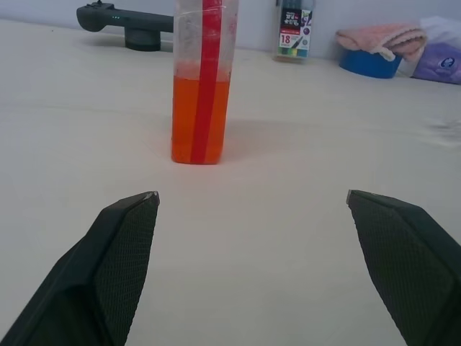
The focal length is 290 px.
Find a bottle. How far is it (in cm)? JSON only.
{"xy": [205, 23], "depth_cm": 18.7}
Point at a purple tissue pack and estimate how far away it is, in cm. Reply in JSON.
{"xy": [439, 65], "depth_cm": 63.2}
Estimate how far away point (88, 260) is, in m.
0.062
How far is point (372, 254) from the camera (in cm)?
8.7
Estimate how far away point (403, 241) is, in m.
0.072
